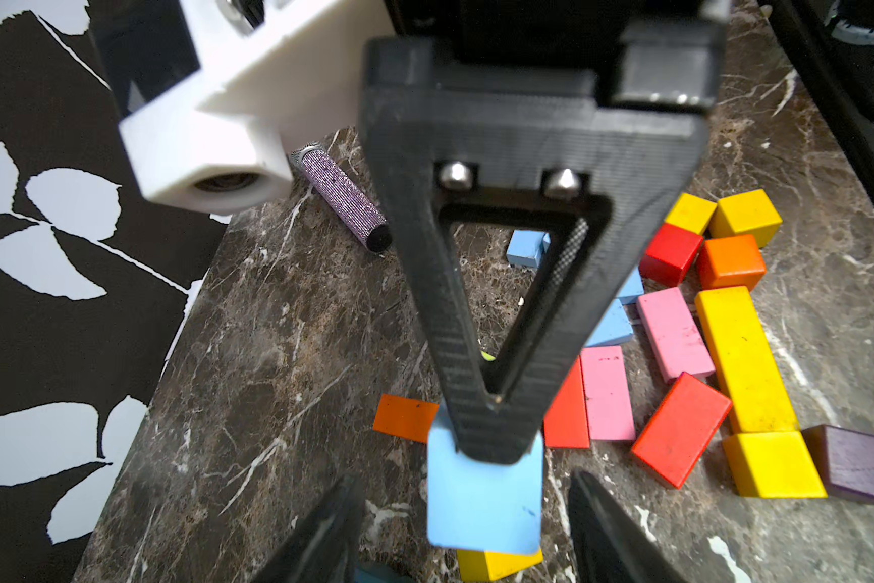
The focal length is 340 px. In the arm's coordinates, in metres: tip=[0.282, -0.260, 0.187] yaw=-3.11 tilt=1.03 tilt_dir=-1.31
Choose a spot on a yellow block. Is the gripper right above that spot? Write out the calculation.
Yellow block: pixel (749, 377)
Where the gripper would land: (460, 485)
Gap right in the image ≈ 0.134 m
Gap up in the image ≈ 0.060 m
Image right, in the arm's axes = (cos(yaw), sin(yaw)) = (cos(-3.11), sin(-3.11)) = (-1.000, -0.032)
Image up, in the arm's axes = (-sin(yaw), cos(yaw)) = (0.032, -1.000)
Move = gap right × image right + gap up × image up = 0.134 × (-1.000, -0.032) + 0.060 × (0.032, -1.000) = (-0.132, -0.064) m
Target = tip + move = (0.282, -0.260) + (-0.132, -0.064) = (0.150, -0.324) m
Distance to move = √((-0.132)² + (-0.064)²) = 0.147 m
Lined up (within 0.02 m)? 0.147 ≥ 0.02, so no
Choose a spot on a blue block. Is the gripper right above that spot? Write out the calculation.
Blue block: pixel (483, 497)
Where the gripper would land: (460, 485)
Gap right in the image ≈ 0.008 m
Gap up in the image ≈ -0.002 m
Image right, in the arm's axes = (cos(yaw), sin(yaw)) = (cos(-3.11), sin(-3.11)) = (-1.000, -0.032)
Image up, in the arm's axes = (-sin(yaw), cos(yaw)) = (0.032, -1.000)
Move = gap right × image right + gap up × image up = 0.008 × (-1.000, -0.032) + (-0.002) × (0.032, -1.000) = (-0.008, 0.002) m
Target = tip + move = (0.282, -0.260) + (-0.008, 0.002) = (0.274, -0.258) m
Distance to move = √((-0.008)² + 0.002²) = 0.008 m
Lined up (within 0.02 m)? 0.008 < 0.02, so yes
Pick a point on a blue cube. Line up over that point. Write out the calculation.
Blue cube: pixel (524, 253)
Where the gripper would land: (460, 485)
Gap right in the image ≈ 0.005 m
Gap up in the image ≈ 0.180 m
Image right, in the arm's axes = (cos(yaw), sin(yaw)) = (cos(-3.11), sin(-3.11)) = (-1.000, -0.032)
Image up, in the arm's axes = (-sin(yaw), cos(yaw)) = (0.032, -1.000)
Move = gap right × image right + gap up × image up = 0.005 × (-1.000, -0.032) + 0.180 × (0.032, -1.000) = (0.001, -0.180) m
Target = tip + move = (0.282, -0.260) + (0.001, -0.180) = (0.283, -0.440) m
Distance to move = √(0.001² + (-0.180)²) = 0.180 m
Already lined up (within 0.02 m)? 0.180 ≥ 0.02, so no
